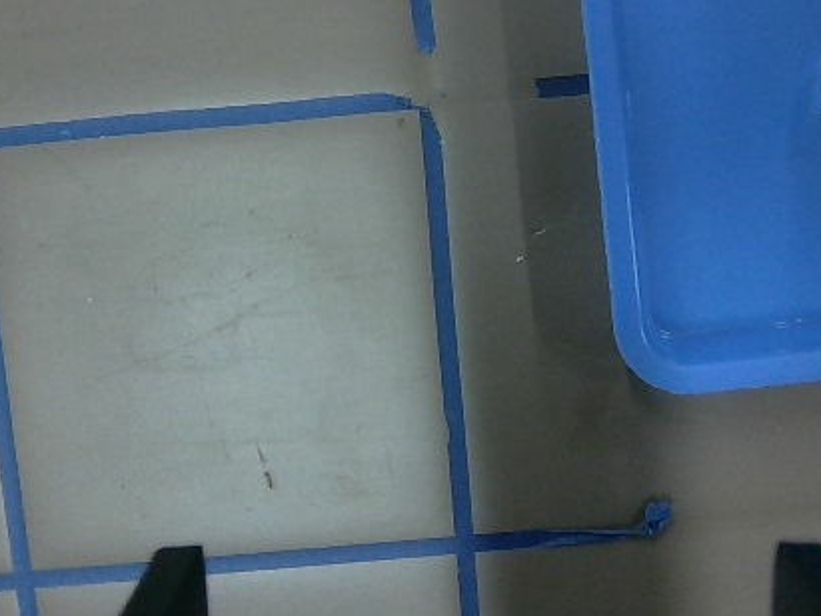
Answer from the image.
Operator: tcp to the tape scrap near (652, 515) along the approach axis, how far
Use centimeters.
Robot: 32.3 centimeters
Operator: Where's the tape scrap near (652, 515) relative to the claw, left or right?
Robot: right
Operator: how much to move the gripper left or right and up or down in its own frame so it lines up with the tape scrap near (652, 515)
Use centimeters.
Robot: right: 10.8 centimeters, then down: 13.7 centimeters
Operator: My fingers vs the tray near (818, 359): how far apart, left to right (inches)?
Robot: right: 7.0 inches
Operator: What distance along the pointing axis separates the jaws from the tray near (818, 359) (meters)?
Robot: 0.290 meters
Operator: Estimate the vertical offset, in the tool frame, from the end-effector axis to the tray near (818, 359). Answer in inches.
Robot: down: 1.7 inches
